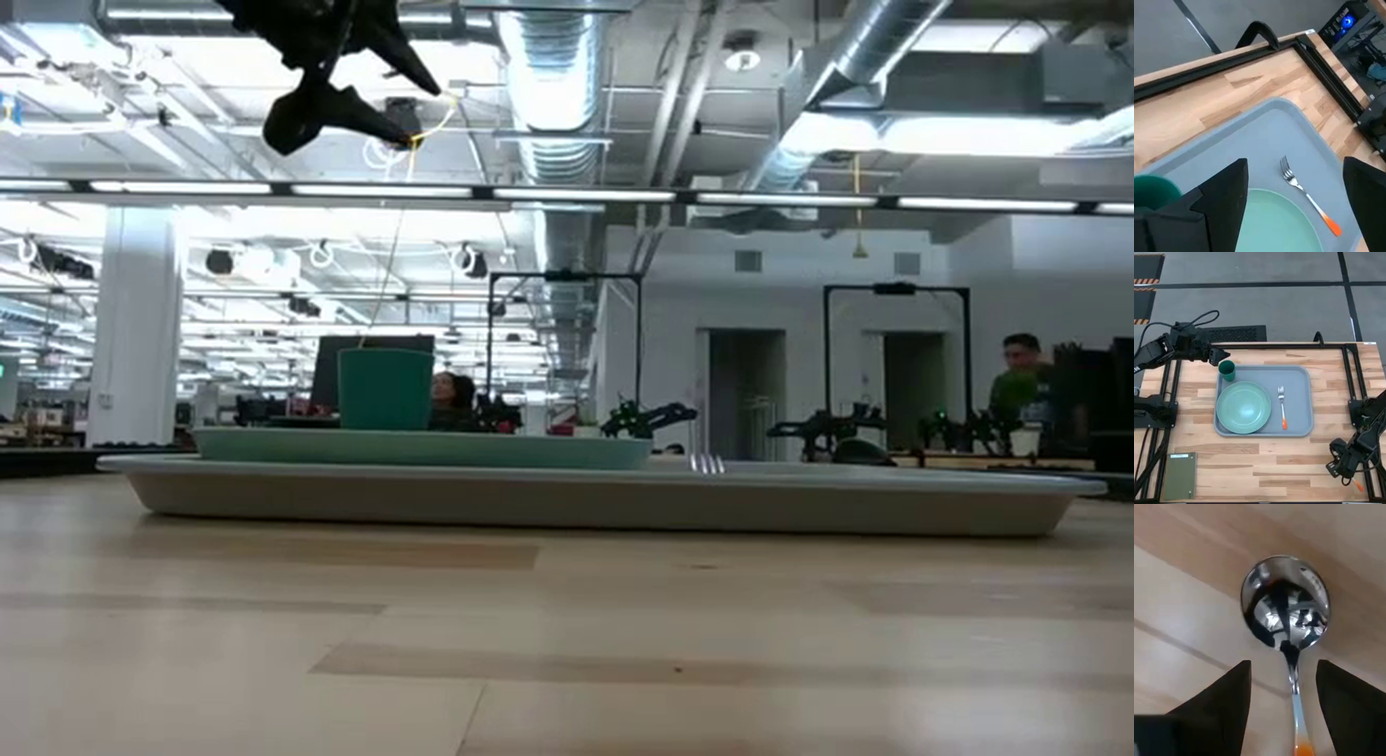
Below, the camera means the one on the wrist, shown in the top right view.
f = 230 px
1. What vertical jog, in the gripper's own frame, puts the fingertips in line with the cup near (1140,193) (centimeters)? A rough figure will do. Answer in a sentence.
Nudge it 10 cm down.
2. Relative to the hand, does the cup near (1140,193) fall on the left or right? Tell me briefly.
Left, judging by the image.
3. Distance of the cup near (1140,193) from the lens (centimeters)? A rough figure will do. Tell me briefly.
26 cm from the camera.
